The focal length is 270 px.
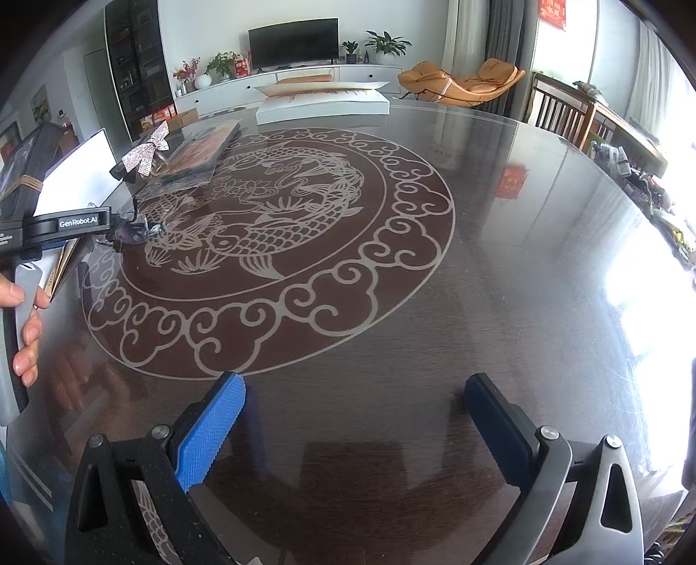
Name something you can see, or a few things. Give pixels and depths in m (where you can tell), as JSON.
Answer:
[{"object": "flat white box", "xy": [322, 104], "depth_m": 0.328}, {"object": "glasses", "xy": [135, 230]}]

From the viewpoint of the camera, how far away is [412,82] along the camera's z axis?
4.694ft

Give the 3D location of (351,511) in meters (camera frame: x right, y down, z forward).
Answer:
(0.000, 0.087, 0.084)

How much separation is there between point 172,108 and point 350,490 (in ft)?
11.04

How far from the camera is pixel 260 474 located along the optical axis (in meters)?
0.09

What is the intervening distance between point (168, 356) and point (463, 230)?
0.684 ft

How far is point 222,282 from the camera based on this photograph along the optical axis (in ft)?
0.50

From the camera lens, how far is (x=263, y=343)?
12.9 cm

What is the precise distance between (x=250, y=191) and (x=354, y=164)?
10.1 centimetres

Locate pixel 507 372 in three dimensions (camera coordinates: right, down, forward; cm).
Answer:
(8.0, 3.8, 11.7)

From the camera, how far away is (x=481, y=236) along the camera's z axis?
0.18 meters

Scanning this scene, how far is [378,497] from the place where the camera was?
0.286 ft

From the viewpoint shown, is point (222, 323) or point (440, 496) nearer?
point (440, 496)

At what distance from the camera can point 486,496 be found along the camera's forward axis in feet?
0.27

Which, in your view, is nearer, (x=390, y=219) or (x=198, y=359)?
(x=198, y=359)

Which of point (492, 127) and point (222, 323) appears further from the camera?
point (492, 127)

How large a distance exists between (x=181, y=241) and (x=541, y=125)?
248.4 cm

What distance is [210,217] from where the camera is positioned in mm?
193
